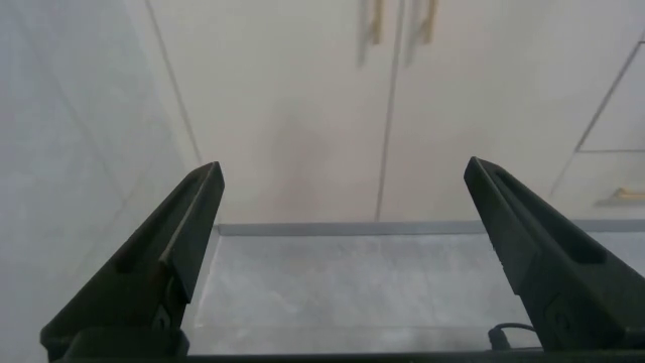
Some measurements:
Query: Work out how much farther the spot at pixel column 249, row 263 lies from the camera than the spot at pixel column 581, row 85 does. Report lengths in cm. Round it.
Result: 23 cm.
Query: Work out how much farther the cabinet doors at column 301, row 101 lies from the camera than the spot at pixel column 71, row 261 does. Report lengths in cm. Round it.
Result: 19 cm.
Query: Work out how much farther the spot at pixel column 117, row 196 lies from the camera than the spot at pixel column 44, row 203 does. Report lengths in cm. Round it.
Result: 12 cm.
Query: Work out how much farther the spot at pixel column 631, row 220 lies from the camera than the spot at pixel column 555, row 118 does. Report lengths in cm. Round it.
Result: 27 cm.
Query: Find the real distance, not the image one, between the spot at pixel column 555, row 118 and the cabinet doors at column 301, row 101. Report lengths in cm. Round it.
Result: 50 cm.
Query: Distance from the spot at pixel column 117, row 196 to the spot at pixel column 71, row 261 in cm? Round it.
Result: 11 cm.
